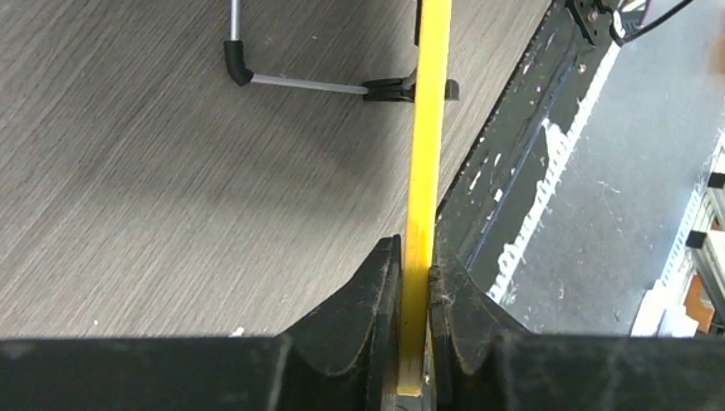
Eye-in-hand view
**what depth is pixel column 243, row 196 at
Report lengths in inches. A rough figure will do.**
14

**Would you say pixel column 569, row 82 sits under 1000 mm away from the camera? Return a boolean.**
True

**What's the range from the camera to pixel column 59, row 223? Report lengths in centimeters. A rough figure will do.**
29

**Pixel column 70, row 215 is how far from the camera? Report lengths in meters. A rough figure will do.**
0.29

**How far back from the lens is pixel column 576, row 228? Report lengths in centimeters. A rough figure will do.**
59

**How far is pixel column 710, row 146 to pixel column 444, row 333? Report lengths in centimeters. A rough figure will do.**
93

